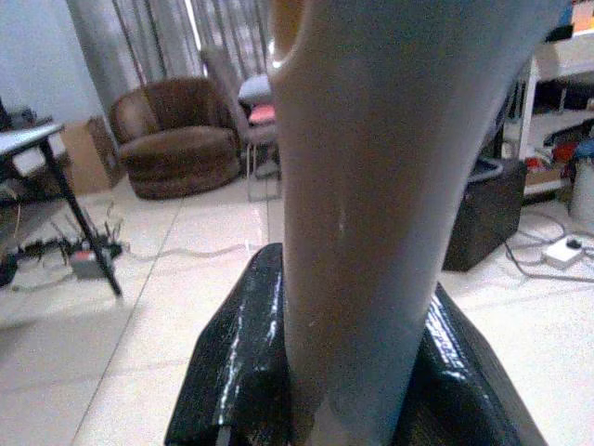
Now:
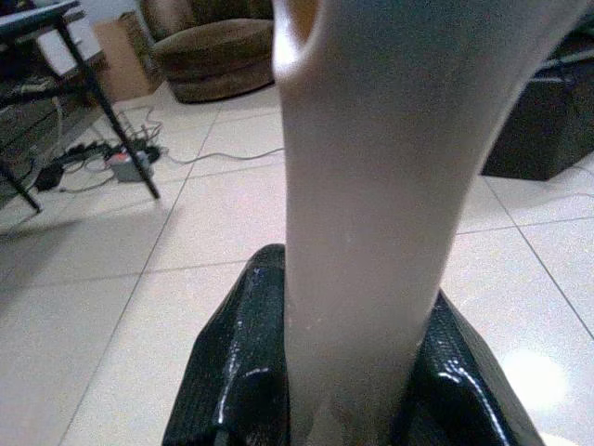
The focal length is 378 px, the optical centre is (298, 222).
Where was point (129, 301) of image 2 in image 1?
[91, 404]
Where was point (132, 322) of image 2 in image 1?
[94, 427]
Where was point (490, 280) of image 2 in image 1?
hidden
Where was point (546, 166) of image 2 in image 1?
[463, 260]
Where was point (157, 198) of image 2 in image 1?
[119, 295]
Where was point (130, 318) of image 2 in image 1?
[92, 422]
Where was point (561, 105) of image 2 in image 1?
[468, 214]
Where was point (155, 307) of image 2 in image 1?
[119, 408]
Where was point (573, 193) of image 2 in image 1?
[487, 283]
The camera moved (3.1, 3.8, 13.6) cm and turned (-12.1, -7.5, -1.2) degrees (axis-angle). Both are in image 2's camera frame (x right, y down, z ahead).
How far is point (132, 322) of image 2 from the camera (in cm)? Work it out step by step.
Same point in image 1: (94, 427)
Lens distortion: small
Corrected for the turn = (94, 427) rotated by (12.1, 7.5, 1.2) degrees = (164, 322)
Shift in x = 164 - 132 = 32 px
Pixels from centre = 164 - 298 = -134 px
Depth = (focal length * move right - pixels from centre * move ahead) / shift = (378 * 3.1 - (-134) * 13.6) / 32 = (1171.8 - (-1822.4)) / 32 = 2994.2 / 32 = 93.6 cm
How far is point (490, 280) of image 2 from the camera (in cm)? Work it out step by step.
Same point in image 1: hidden, so can't triangulate
Depth by eye: about 81.9 cm
